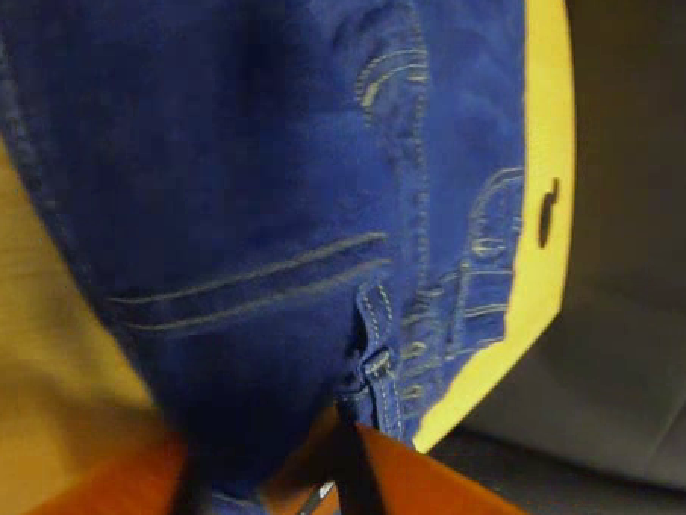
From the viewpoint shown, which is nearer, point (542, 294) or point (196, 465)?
point (196, 465)

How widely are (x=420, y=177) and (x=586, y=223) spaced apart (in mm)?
429

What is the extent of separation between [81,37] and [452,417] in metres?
0.325

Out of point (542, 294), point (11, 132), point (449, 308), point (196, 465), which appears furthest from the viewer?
point (542, 294)

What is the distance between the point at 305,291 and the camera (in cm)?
11.8

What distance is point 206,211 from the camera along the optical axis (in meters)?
0.104

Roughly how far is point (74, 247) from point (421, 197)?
126 millimetres

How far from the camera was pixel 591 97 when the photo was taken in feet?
1.550

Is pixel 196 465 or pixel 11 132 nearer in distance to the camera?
pixel 11 132

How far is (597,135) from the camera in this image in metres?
0.483

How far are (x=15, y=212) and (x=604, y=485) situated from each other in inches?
29.79

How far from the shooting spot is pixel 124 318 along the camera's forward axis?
104mm

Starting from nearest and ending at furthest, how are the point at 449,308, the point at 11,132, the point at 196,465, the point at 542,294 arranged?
the point at 11,132, the point at 196,465, the point at 449,308, the point at 542,294

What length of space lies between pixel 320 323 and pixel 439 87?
130 mm

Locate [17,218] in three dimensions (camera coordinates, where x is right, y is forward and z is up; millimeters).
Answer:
(-71, 89, 8)

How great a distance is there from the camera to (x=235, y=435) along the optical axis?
0.119 m

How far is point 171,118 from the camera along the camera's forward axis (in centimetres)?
9.6

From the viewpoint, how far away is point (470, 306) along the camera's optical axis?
0.258 m

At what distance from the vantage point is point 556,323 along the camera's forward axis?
0.583 metres

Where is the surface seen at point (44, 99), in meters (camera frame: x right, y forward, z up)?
(-0.061, 0.082, 0.037)

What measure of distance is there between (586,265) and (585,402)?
0.704 feet

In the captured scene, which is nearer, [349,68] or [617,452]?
[349,68]

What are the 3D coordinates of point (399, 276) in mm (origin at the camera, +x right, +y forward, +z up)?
(20, 172, -8)
